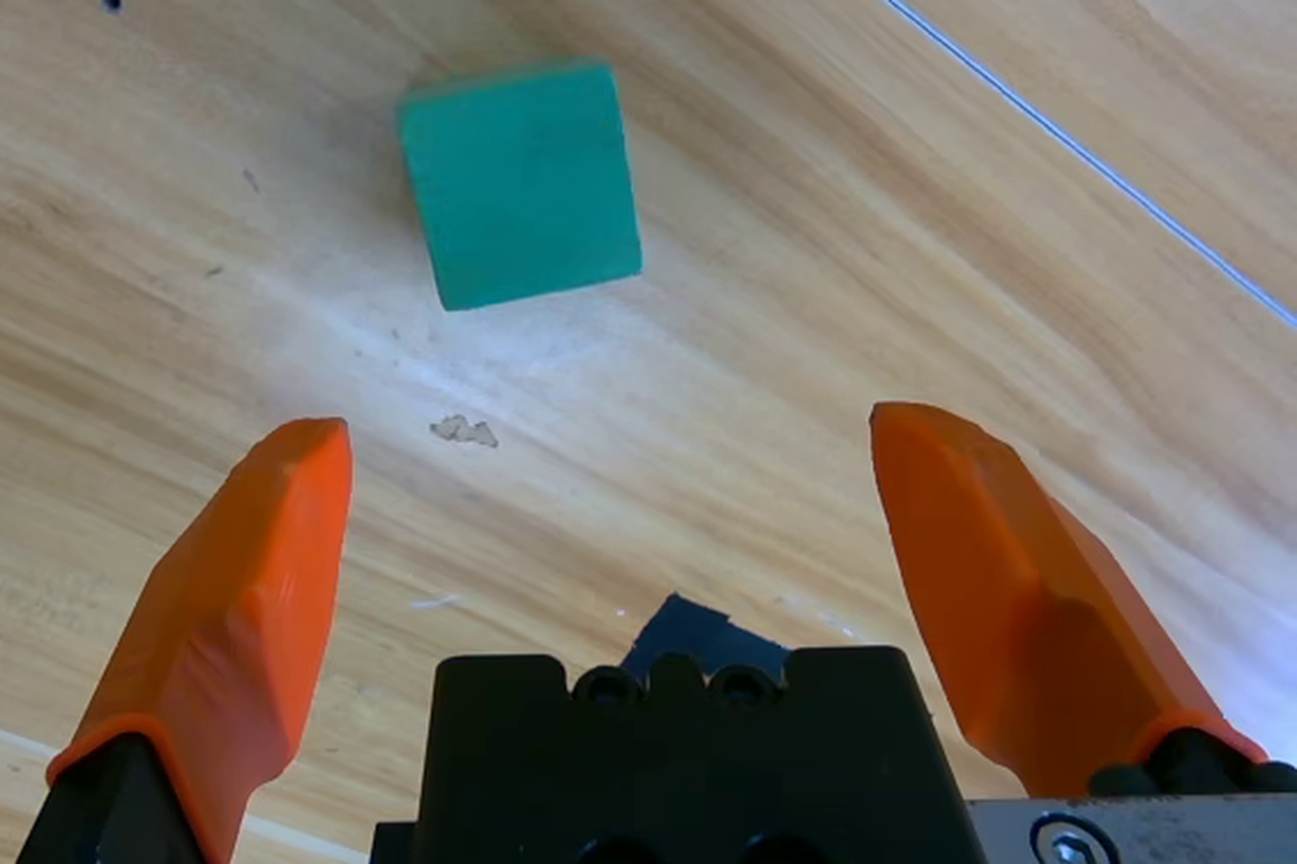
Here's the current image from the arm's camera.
From the image, the width of the green cube near (x=519, y=183) is estimated at 4.0 centimetres.
The photo places the green cube near (x=519, y=183) at a depth of 16.7 centimetres.
